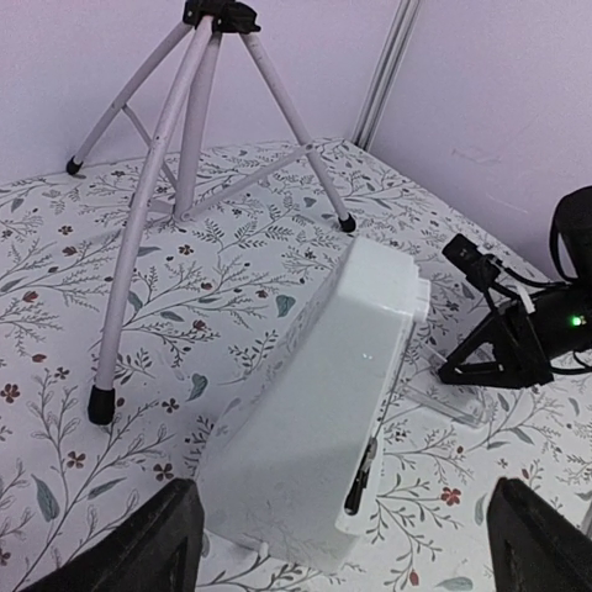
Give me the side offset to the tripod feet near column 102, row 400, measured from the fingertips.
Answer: left by 16.5 cm
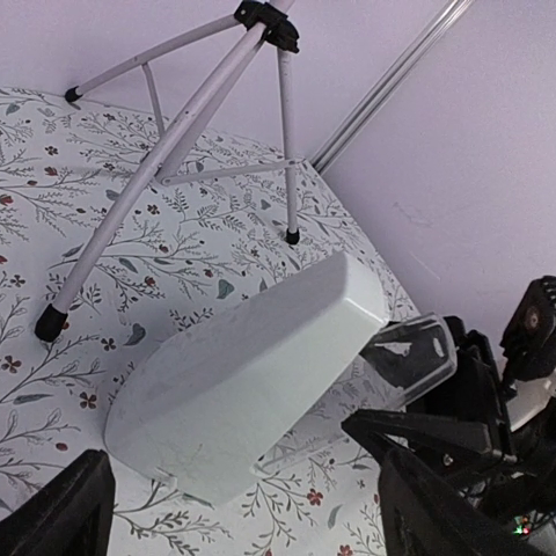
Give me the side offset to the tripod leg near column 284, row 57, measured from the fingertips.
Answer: right by 3.5 cm
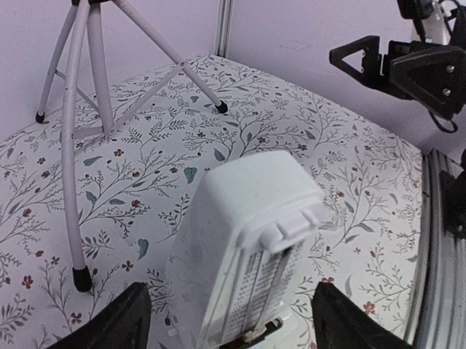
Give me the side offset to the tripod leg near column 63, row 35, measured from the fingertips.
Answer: left by 22.8 cm
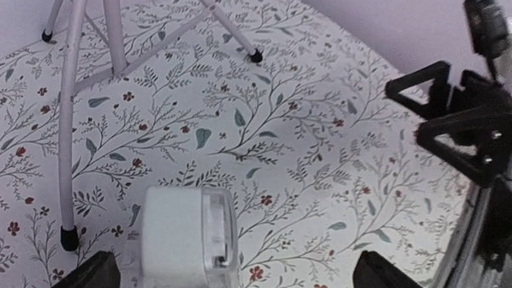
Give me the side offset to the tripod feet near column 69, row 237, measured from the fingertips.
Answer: left by 16.7 cm
